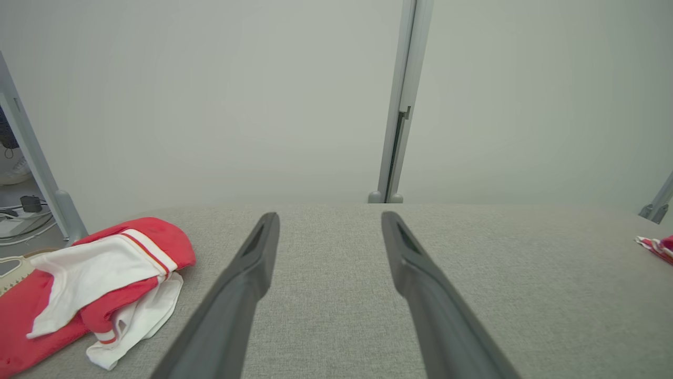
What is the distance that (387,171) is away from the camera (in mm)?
803

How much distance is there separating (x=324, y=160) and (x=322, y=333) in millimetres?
578

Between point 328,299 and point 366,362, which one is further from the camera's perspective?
point 328,299

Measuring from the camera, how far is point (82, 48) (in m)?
0.583

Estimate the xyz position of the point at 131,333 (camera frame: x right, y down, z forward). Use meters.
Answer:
(-0.182, 0.119, 0.226)

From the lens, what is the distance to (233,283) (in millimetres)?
72

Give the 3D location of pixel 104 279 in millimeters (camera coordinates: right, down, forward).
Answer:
(-223, 76, 245)

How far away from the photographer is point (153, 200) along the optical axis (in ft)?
2.605

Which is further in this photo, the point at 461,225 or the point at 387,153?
the point at 387,153

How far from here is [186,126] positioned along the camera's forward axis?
693 millimetres

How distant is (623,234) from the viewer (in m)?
0.435

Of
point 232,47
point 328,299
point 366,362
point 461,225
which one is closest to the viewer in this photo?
point 366,362

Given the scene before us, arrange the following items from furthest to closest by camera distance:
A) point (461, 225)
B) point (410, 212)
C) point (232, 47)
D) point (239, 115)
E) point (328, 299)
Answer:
point (239, 115) → point (232, 47) → point (410, 212) → point (461, 225) → point (328, 299)

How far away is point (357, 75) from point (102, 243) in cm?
62.0

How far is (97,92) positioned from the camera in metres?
0.633

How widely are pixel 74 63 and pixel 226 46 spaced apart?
14.68 inches

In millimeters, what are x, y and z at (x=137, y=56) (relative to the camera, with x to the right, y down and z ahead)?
(-472, -349, 604)

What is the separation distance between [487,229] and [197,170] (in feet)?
2.446

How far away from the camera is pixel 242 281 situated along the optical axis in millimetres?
74

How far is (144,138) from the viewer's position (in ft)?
2.293

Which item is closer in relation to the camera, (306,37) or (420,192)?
(306,37)

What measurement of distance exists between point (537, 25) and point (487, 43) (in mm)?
130
